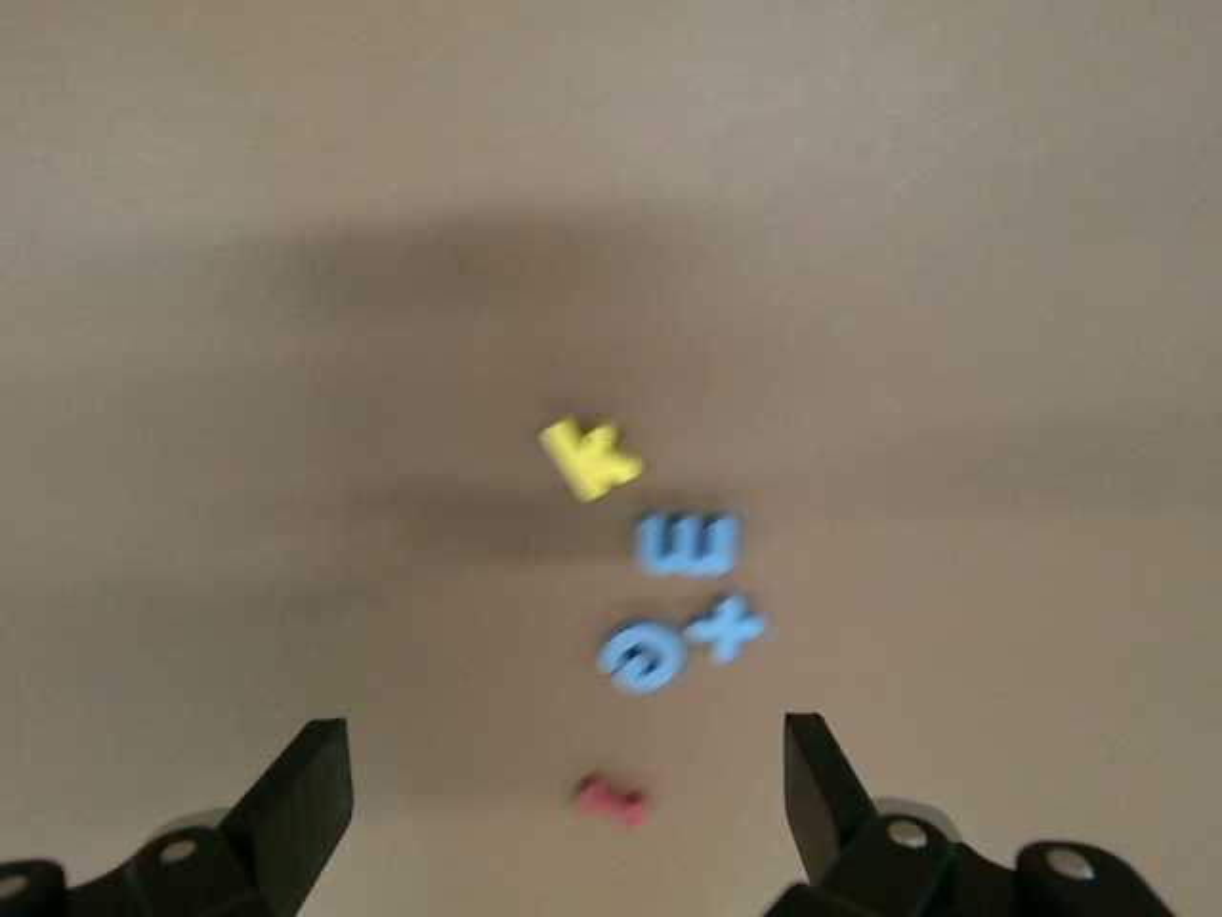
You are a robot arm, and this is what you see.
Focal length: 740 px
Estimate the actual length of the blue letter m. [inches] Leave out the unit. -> 1.5
